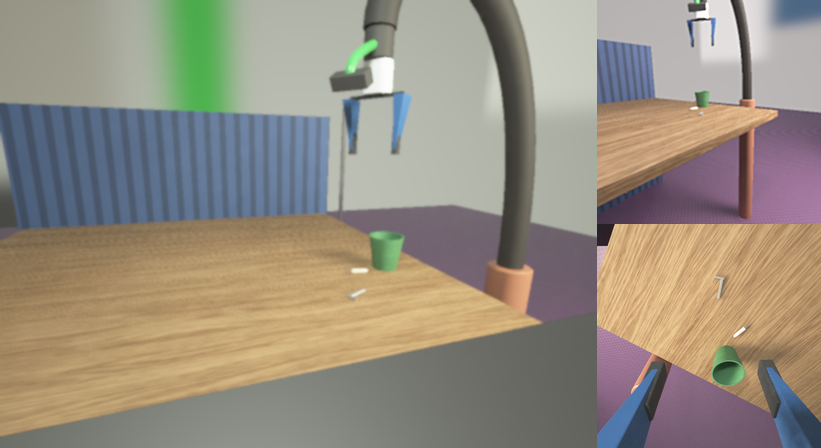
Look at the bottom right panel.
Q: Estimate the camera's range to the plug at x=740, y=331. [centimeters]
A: About 40.4 centimeters.
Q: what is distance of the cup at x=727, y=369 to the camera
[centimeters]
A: Approximately 43.7 centimeters.
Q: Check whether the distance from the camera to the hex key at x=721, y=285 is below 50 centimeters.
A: Yep
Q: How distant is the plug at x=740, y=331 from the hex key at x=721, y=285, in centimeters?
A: Roughly 12.4 centimeters in a straight line.
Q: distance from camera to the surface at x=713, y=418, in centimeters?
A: I'd say 182.9 centimeters.
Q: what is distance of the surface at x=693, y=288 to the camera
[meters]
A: That's 0.365 meters.
